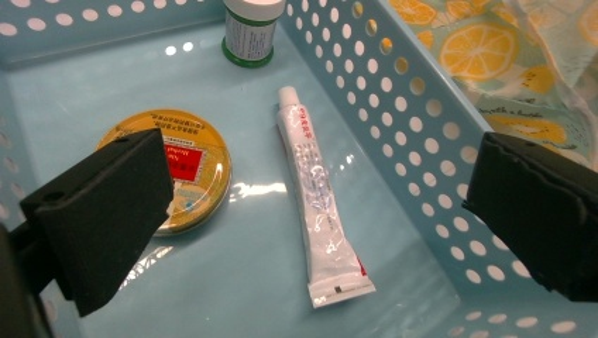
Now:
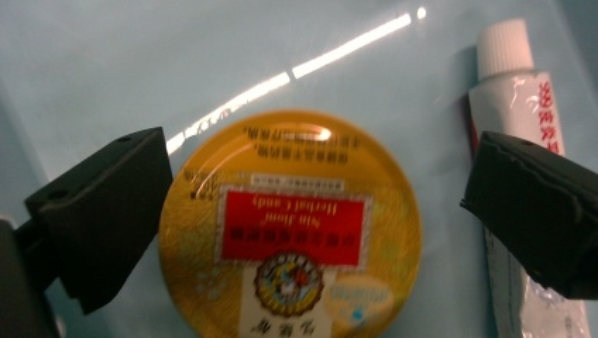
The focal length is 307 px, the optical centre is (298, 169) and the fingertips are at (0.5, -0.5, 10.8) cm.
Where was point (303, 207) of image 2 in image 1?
[171, 150]
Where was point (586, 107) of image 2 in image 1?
[343, 130]
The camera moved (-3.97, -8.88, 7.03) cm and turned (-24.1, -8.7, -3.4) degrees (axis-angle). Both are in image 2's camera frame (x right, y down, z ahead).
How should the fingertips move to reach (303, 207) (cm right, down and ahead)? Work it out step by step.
Match in image 1: (171, 150)
Lens distortion: small
Without the rotation = (171, 150) rotated by (24.1, 8.7, 3.4) degrees = (216, 6)
Parallax in y = 6 - 207 = -201 px
Pixels from centre = 6 - 169 = -163 px
Depth = (focal length * move down - pixels from centre * move ahead) / parallax = (307 * (-8.88) - (-163) * 7.03) / (-201) = (-2726.16 - (-1145.89)) / (-201) = -1580.27 / (-201) = 7.9 cm
Right of the camera = (x - centre x) * depth / focal length = (303 - 298) * 7.9 / 307 = 0.1 cm
Down from the camera = (y - centre y) * depth / focal length = (207 - 169) * 7.9 / 307 = 1.0 cm
Offset = (right, down, depth) - fingertips = (0.1, 1.0, 7.9) - (0.5, -0.5, 10.8) = (-0.4, 1.5, -2.9) cm
Between the fingers? maybe
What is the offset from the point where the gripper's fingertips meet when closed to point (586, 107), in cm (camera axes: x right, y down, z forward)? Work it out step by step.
Match in image 1: (343, 130)
Lens distortion: small
Without the rotation = (343, 130) rotated by (24.1, 8.7, 3.4) degrees = (412, -18)
Parallax in x = 412 - 586 = -174 px
Pixels from centre = 412 - 298 = 114 px
Depth = (focal length * move right - pixels from centre * move ahead) / parallax = (307 * (-3.97) - 114 * 7.03) / (-174) = (-1218.79 - 801.42) / (-174) = -2020.21 / (-174) = 11.6 cm
Right of the camera = (x - centre x) * depth / focal length = (586 - 298) * 11.6 / 307 = 10.9 cm
Down from the camera = (y - centre y) * depth / focal length = (107 - 169) * 11.6 / 307 = -2.3 cm
Offset = (right, down, depth) - fingertips = (10.9, -2.3, 11.6) - (0.5, -0.5, 10.8) = (10.4, -1.8, 0.8) cm
Between the fingers? no
